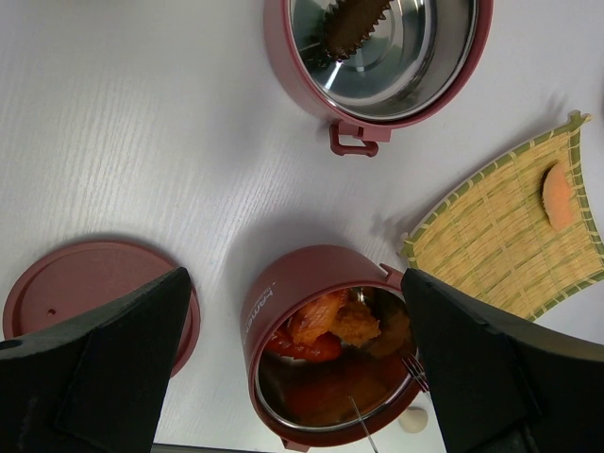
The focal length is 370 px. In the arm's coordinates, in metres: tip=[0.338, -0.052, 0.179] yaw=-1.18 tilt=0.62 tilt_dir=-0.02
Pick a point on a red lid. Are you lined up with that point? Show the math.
Red lid: at (82, 276)
Going straight down, the gripper lands at: (244, 194)
Offset right in the picture: about -0.130 m
Offset up in the picture: about -0.059 m
Picture right, in the arm's axes = (cos(yaw), sin(yaw)) = (cos(-1.18), sin(-1.18)) = (0.381, -0.925)
Picture up, in the arm's axes = (-sin(yaw), cos(yaw)) = (0.925, 0.381)
Move = offset right * picture right + offset up * picture up = -0.130 * (0.381, -0.925) + (-0.059) * (0.925, 0.381) = (-0.104, 0.098) m
New position = tip + move = (0.338, -0.052) + (-0.104, 0.098) = (0.234, 0.046) m
Length of the move = sqrt((-0.104)^2 + 0.098^2) = 0.143 m
Lined up (within 0.02 m)? 0.143 >= 0.02, so no
